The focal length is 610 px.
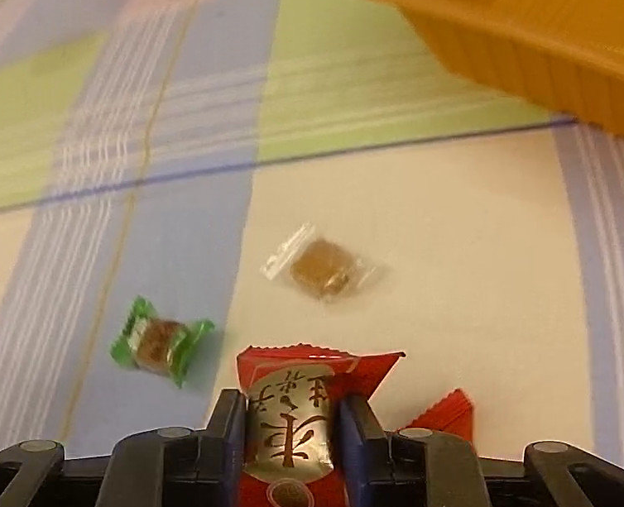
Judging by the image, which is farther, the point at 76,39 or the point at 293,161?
the point at 76,39

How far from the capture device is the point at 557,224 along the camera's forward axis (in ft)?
0.796

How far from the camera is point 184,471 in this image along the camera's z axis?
89 millimetres

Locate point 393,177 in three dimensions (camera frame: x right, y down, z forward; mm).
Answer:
(38, -35, 283)

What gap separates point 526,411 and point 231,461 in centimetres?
14.3

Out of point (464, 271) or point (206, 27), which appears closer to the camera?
point (464, 271)

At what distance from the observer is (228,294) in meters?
0.275

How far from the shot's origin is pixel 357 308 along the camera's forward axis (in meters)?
0.251

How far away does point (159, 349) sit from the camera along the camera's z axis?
0.252 meters

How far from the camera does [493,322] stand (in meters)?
0.229

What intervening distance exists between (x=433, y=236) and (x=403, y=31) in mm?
148

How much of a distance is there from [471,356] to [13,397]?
8.54 inches

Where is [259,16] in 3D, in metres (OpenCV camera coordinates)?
(-0.035, -0.159, 0.397)

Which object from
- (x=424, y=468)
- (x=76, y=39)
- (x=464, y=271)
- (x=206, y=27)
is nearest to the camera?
(x=424, y=468)

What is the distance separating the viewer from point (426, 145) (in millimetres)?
288

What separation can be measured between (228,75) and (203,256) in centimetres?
13.4

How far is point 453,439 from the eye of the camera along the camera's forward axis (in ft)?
0.306

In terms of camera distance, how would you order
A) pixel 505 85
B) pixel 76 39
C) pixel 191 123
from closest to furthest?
pixel 505 85
pixel 191 123
pixel 76 39

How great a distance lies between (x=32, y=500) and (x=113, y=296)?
0.764 feet

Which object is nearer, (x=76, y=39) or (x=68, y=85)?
(x=68, y=85)

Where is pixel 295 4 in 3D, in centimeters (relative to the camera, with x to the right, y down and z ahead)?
(-1.0, -16.6, 39.2)

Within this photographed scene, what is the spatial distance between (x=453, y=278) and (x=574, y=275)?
49mm

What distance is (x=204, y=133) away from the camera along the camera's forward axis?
13.52 inches
